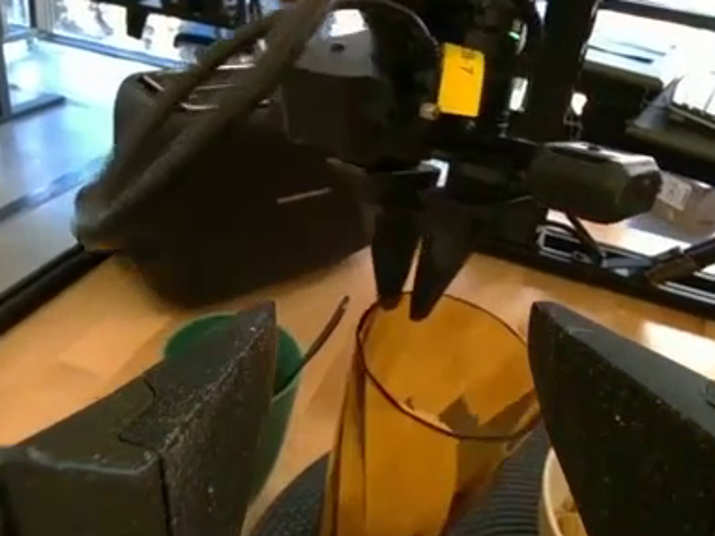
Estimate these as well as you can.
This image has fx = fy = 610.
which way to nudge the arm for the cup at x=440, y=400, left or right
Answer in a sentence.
The answer is right.
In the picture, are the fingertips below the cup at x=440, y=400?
No.
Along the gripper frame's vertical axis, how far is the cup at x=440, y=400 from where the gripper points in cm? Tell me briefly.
Looks like 12.8 cm down.
